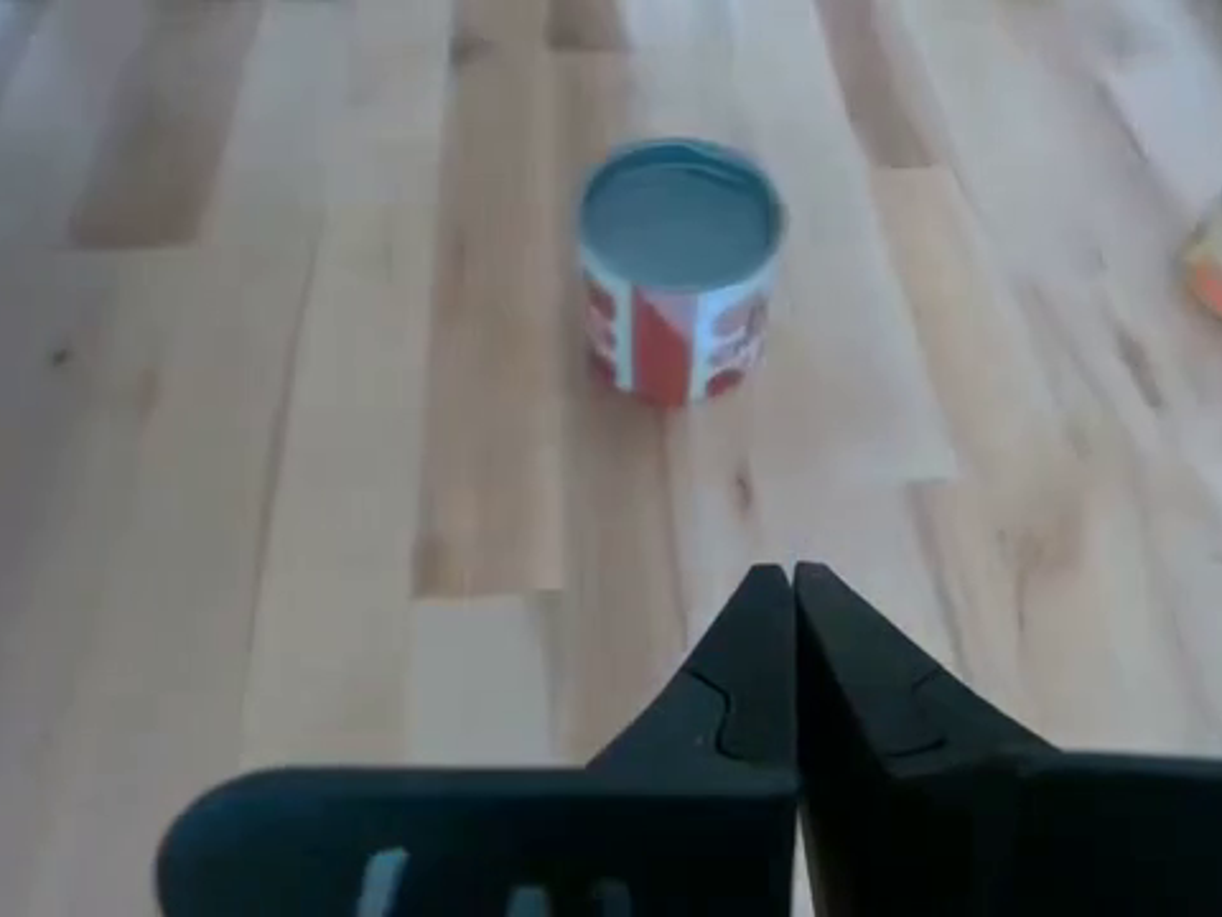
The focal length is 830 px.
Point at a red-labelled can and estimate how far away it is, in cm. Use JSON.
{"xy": [678, 202], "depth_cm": 25.5}
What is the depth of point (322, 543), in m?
0.25
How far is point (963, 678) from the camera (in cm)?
23.5
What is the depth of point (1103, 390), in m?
0.29
